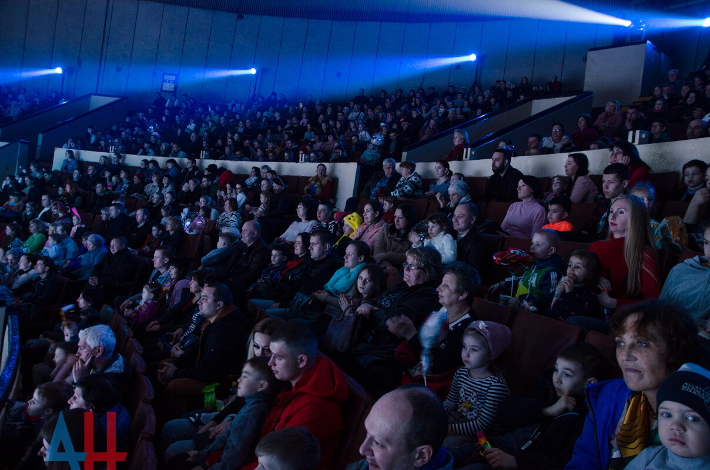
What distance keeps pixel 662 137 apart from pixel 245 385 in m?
4.57

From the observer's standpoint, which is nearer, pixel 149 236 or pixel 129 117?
pixel 149 236

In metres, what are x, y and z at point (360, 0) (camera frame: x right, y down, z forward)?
(0.14, -5.78, 13.15)

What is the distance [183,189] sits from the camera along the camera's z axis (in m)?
8.59

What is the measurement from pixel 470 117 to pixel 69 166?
8.05 metres

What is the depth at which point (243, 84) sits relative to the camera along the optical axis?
51.9 feet

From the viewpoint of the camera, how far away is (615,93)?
380 inches

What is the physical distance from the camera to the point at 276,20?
15.6m

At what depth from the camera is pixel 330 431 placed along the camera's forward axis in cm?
184

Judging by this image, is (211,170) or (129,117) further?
(129,117)

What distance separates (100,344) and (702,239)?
3.16 meters

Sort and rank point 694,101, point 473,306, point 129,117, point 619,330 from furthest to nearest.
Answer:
point 129,117 → point 694,101 → point 473,306 → point 619,330

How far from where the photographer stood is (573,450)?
1546mm

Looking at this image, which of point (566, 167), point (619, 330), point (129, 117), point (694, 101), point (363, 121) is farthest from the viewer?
point (129, 117)

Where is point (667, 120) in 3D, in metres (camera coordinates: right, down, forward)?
(3.63, -1.33, 6.19)

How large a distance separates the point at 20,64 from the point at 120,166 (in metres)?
7.78

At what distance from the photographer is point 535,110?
31.8ft

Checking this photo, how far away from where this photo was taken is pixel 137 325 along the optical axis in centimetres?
411

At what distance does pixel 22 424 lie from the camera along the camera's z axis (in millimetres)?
2455

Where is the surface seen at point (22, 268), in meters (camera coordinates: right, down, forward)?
(-3.46, 0.35, 5.55)

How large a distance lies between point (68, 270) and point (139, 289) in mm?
1119

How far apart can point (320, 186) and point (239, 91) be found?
380 inches
